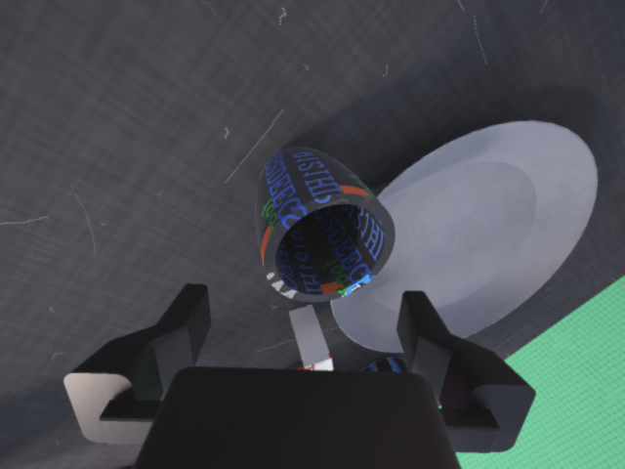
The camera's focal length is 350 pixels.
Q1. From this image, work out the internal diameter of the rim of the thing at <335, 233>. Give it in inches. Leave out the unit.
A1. 2.0

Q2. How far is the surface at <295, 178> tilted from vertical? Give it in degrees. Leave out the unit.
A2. 3

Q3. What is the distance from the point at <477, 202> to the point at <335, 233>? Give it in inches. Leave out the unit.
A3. 4.9

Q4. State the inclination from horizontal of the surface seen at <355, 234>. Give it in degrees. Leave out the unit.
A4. 87

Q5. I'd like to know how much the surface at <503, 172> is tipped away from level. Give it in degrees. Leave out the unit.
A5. 0

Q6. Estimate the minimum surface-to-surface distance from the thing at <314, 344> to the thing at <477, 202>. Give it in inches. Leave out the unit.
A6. 0.5

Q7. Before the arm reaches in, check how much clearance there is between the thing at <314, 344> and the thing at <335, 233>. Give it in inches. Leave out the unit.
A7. 3.3

